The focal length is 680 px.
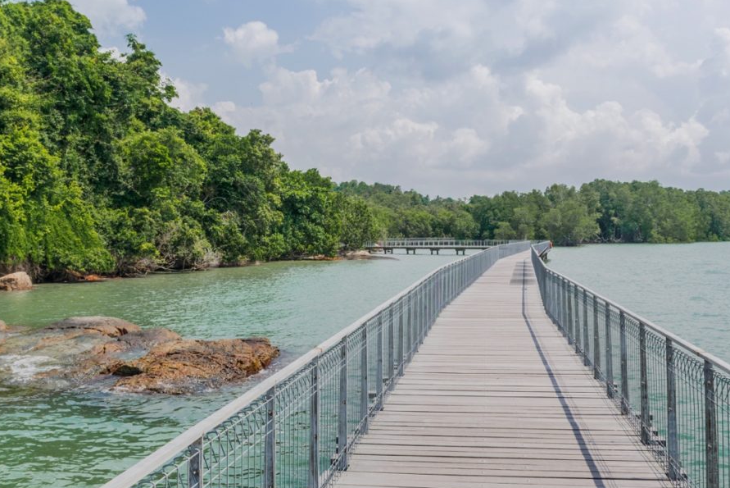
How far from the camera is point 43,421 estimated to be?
1051 centimetres

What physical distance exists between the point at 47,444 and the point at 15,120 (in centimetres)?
2913

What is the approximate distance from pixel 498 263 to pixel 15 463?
34.6m

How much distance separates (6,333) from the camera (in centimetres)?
1834

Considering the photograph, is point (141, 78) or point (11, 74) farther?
point (141, 78)

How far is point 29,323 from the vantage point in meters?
21.2

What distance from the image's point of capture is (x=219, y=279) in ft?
138

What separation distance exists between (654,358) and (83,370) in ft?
38.2

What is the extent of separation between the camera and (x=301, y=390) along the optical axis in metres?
4.58

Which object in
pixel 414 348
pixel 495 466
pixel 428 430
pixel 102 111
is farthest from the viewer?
pixel 102 111

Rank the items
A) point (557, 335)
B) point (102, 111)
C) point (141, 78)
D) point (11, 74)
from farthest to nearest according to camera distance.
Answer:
point (141, 78) > point (102, 111) > point (11, 74) > point (557, 335)

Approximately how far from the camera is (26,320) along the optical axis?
2201cm

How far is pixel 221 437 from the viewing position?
3385mm

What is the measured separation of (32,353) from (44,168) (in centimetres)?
2221

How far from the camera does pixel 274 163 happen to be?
59.6 meters

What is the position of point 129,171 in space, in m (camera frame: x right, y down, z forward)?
(-15.43, -4.73, 44.21)

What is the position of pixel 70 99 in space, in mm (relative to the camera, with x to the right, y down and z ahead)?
(-17512, -8583, 40070)

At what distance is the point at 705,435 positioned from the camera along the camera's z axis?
4.43m

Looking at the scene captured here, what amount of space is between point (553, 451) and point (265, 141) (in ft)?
178

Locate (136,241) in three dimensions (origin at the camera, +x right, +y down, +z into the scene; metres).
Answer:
(-14.34, -0.15, 42.22)

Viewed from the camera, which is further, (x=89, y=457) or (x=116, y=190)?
(x=116, y=190)

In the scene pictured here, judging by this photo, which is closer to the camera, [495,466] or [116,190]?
[495,466]

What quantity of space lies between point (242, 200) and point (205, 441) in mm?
53944
